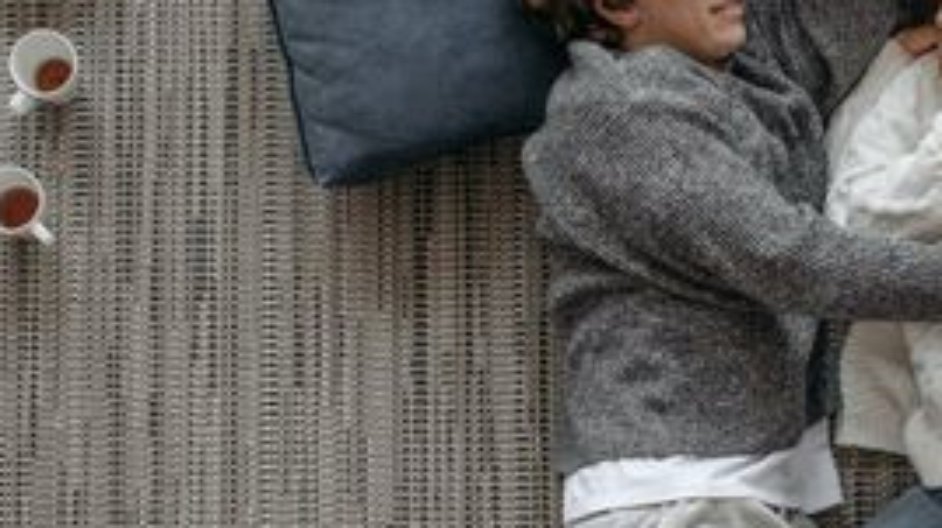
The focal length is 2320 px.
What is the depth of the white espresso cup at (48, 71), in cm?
203.5
